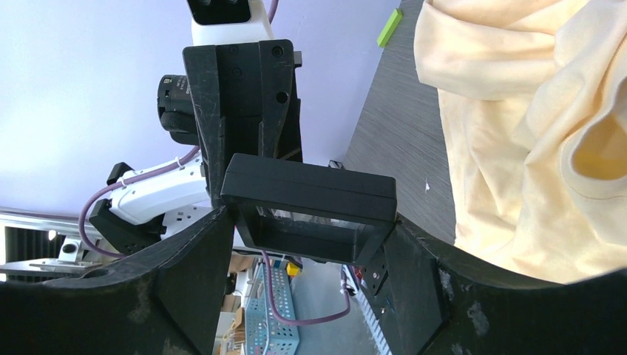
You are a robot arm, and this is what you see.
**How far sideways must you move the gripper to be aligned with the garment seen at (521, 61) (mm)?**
184 millimeters right

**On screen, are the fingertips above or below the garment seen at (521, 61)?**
below

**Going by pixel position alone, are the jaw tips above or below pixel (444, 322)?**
above

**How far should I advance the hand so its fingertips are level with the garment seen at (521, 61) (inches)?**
6.9 inches

